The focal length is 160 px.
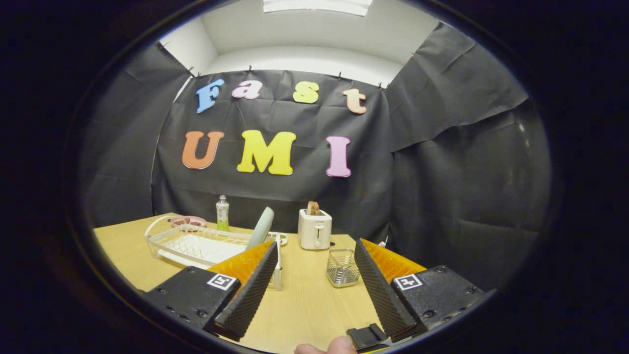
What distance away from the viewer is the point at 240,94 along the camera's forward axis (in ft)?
2.899

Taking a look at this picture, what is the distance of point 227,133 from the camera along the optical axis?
2.832 ft

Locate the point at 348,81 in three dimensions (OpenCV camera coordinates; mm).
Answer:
(253, -991, 1099)

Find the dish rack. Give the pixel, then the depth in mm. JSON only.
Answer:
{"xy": [196, 246], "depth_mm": 397}

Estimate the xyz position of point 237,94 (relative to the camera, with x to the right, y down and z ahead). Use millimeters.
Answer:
(-606, -731, 878)

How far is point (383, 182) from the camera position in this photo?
3.357 ft

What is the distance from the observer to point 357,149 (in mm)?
1026

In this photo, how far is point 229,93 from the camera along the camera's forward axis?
0.867 meters

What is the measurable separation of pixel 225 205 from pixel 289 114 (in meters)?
0.763

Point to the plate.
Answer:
[260, 227]

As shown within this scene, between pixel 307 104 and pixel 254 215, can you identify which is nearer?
pixel 254 215

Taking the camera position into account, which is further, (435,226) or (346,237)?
(346,237)

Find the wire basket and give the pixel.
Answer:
(342, 268)

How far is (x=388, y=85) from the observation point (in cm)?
101.7

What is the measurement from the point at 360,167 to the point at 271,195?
615mm

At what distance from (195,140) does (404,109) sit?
1.452m

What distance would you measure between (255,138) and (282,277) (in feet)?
2.901

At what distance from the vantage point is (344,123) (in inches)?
41.50

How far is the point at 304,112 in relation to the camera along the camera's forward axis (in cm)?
99.2

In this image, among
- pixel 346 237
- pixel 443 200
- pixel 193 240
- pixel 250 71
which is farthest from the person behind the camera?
pixel 250 71
